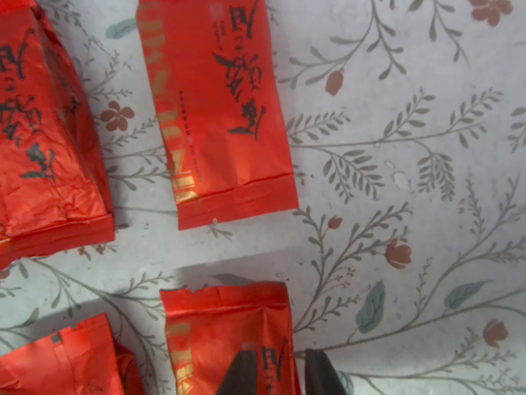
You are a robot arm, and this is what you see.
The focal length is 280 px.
Q: The bag at (202, 21): left or right of the hand?
A: Left, judging by the image.
Q: Forward gap along the approach axis between gripper tips and the bag at (202, 21)? Measure in cm.
A: Roughly 7.0 cm.
Q: How much should the hand move up or down, in its own frame, to line up with the bag at (202, 21)? Measure in cm.
A: 10.3 cm up.
